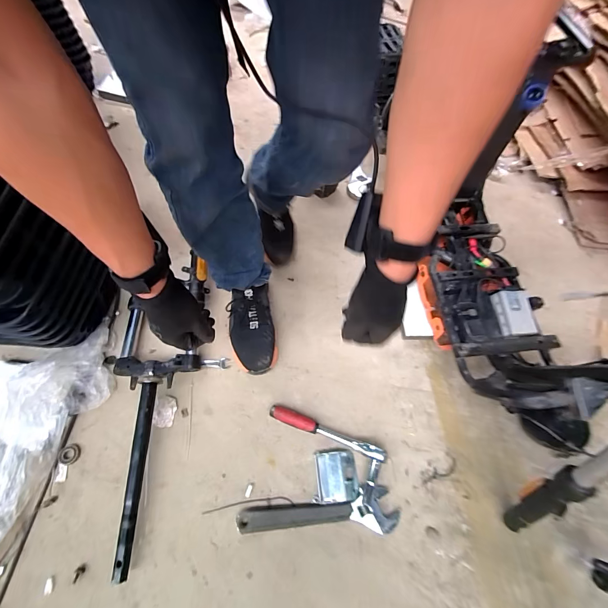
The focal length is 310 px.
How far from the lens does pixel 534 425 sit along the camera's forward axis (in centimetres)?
63.6

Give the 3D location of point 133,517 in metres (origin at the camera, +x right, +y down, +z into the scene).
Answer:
(-0.291, 0.366, 0.530)

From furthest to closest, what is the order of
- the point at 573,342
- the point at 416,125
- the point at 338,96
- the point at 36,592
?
the point at 573,342
the point at 36,592
the point at 338,96
the point at 416,125

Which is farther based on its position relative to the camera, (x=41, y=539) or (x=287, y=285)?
(x=287, y=285)

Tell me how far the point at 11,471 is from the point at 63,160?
24.12 inches

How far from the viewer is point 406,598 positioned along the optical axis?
53.4cm

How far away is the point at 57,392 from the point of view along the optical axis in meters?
0.597

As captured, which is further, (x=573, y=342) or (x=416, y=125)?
(x=573, y=342)

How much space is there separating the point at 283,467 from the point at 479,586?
1.280 ft

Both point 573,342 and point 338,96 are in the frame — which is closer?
point 338,96

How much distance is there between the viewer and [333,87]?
333 mm

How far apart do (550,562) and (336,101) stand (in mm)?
826

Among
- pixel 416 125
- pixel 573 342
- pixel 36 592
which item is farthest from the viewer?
pixel 573 342

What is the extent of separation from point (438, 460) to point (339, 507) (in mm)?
221

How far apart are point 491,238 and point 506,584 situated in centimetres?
71.0

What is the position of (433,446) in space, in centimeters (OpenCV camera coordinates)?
(26.6, 29.4, 63.7)

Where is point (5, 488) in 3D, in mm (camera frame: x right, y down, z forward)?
(-523, 324, 542)

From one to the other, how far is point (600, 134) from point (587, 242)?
335 mm

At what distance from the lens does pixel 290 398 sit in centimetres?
67.0

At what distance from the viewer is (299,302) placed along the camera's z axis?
2.582 feet

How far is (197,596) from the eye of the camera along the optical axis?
1.703ft

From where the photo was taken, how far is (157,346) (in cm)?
71.2

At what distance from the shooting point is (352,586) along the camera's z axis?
1.779ft
